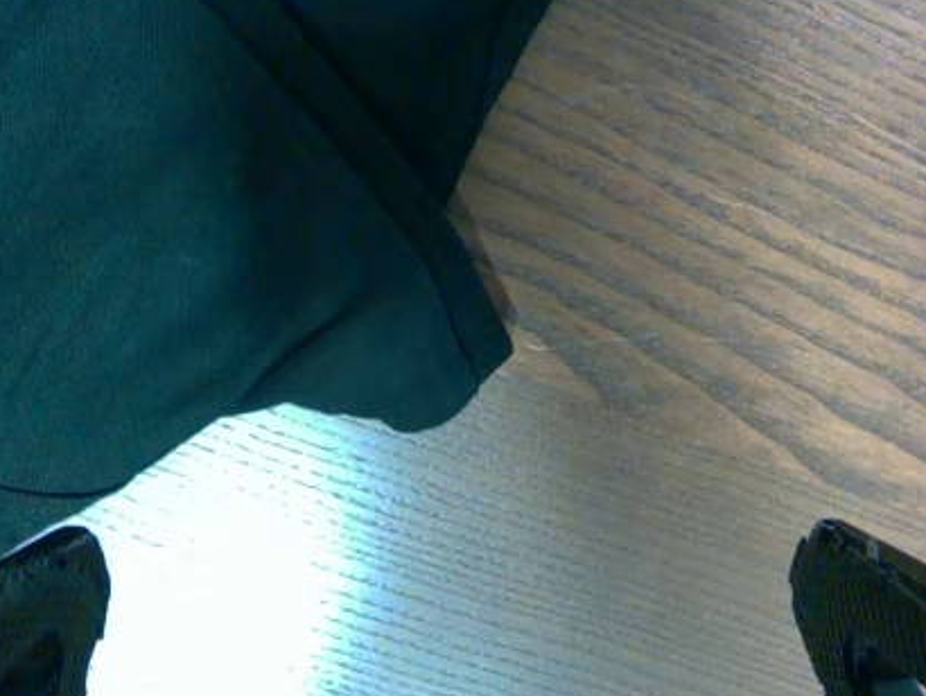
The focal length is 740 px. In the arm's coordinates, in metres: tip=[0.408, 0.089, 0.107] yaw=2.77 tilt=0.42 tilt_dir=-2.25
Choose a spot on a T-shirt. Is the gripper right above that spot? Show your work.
T-shirt: at (109, 109)
Where the gripper would land: (397, 407)
Gap right in the picture: about -0.072 m
Gap up in the picture: about 0.074 m
Picture right, in the arm's axes = (cos(yaw), sin(yaw)) = (cos(2.77), sin(2.77)) = (-0.932, 0.363)
Picture up, in the arm's axes = (-sin(yaw), cos(yaw)) = (-0.363, -0.932)
Move = gap right * picture right + gap up * picture up = -0.072 * (-0.932, 0.363) + 0.074 * (-0.363, -0.932) = (0.040, -0.095) m
New position = tip + move = (0.408, 0.089) + (0.040, -0.095) = (0.448, -0.006) m
Length of the move = sqrt(0.040^2 + (-0.095)^2) = 0.103 m
Lined up (within 0.02 m)? 0.103 >= 0.02, so no
